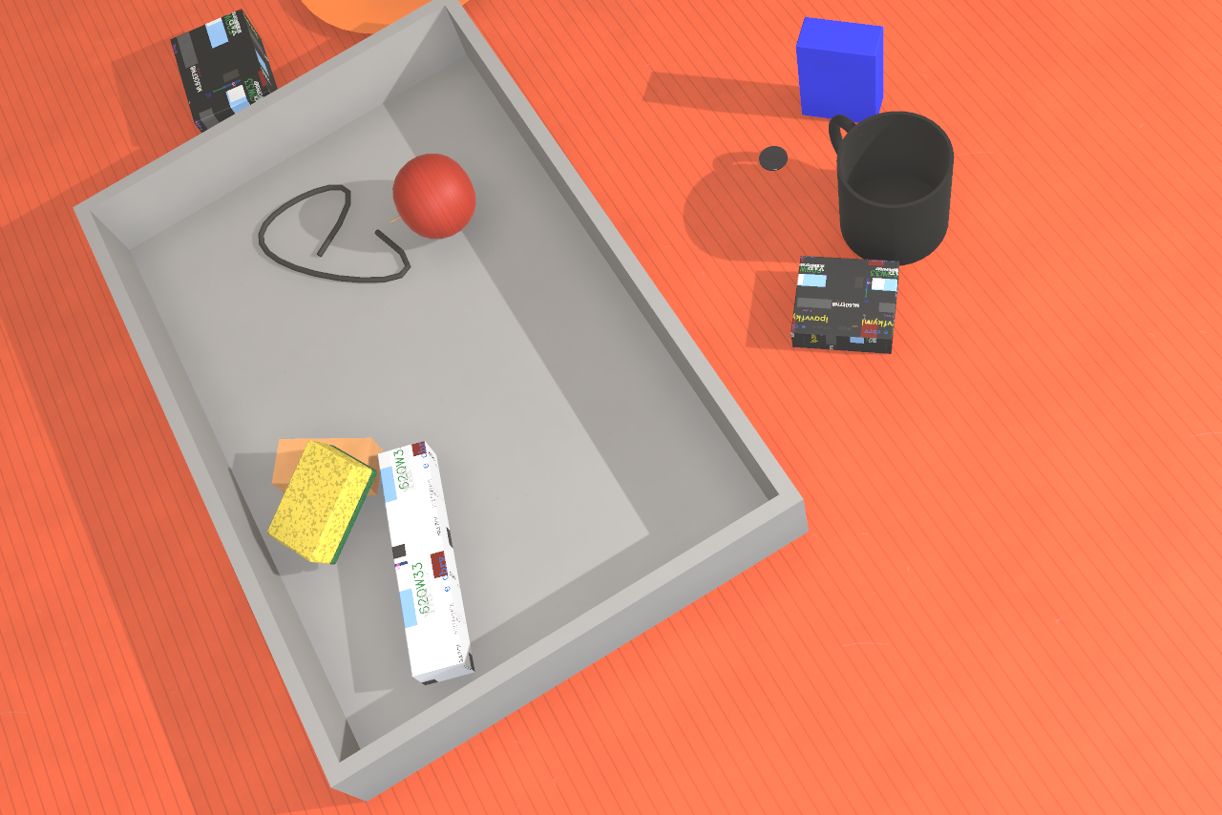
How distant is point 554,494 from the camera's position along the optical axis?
109.9 cm

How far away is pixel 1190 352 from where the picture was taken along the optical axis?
3.451 feet

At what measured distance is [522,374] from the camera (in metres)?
1.150

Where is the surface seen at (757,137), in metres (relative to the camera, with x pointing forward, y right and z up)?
(1.206, 0.132, 0.243)

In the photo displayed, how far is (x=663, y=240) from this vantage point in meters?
1.181

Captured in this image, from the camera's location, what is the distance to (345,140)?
4.223 ft

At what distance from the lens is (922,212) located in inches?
41.69

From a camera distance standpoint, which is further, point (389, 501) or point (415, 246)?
point (415, 246)

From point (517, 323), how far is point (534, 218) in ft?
0.352

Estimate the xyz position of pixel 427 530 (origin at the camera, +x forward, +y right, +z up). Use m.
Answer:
(1.070, -0.147, -0.098)

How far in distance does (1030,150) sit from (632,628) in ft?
1.757

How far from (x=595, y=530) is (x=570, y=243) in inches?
10.67

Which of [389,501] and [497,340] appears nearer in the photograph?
[389,501]

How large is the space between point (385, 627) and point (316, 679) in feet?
0.231

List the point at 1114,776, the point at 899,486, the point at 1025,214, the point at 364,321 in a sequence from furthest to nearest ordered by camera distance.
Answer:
the point at 364,321
the point at 1025,214
the point at 899,486
the point at 1114,776

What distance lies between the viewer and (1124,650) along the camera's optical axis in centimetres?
97.1

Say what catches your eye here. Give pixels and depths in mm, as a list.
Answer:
- mug (893, 176): 1160 mm

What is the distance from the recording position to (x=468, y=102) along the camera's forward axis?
1278 mm
